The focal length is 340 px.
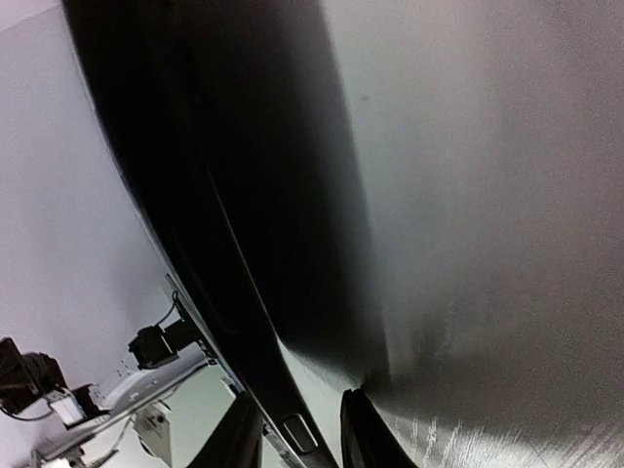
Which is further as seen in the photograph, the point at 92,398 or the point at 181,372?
the point at 181,372

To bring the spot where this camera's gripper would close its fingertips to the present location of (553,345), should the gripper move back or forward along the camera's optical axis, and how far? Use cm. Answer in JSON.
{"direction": "back", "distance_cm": 6.3}

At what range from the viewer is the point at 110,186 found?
701 millimetres

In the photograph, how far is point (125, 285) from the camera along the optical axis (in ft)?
2.556

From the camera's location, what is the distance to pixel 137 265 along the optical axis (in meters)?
0.789

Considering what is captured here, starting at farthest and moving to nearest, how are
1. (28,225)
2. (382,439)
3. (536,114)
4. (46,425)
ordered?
(46,425)
(28,225)
(382,439)
(536,114)

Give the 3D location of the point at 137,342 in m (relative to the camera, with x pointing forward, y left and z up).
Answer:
(0.651, 0.367, -0.238)

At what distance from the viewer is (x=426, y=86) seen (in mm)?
30

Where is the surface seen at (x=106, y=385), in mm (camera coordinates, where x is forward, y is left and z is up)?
(652, 474, -361)

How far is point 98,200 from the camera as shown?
0.693 meters

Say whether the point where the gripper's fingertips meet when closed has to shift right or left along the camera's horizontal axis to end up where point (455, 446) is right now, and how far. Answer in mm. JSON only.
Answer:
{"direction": "right", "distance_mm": 34}

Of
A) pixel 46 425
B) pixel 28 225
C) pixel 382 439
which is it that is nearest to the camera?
pixel 382 439

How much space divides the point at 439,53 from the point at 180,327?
0.785 m

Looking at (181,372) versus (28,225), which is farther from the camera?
(181,372)

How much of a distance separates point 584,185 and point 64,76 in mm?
860

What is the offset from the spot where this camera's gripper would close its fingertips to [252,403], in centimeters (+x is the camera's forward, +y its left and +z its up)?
(-0.6, 1.4, 0.4)

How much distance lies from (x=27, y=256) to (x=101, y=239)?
0.201m

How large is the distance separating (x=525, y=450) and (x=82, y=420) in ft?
2.841

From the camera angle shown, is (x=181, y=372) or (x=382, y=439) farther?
(x=181, y=372)

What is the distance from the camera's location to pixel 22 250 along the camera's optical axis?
1.967 ft

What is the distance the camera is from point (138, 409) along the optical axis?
0.864 m

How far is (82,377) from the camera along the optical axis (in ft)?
2.444

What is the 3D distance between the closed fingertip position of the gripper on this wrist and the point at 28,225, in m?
0.821

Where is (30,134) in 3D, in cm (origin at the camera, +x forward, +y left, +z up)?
(55.5, 61.5, 22.6)

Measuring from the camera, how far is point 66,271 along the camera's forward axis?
2.225 ft

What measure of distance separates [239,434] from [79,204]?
2.605 feet

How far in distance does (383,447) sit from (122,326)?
91.5 cm
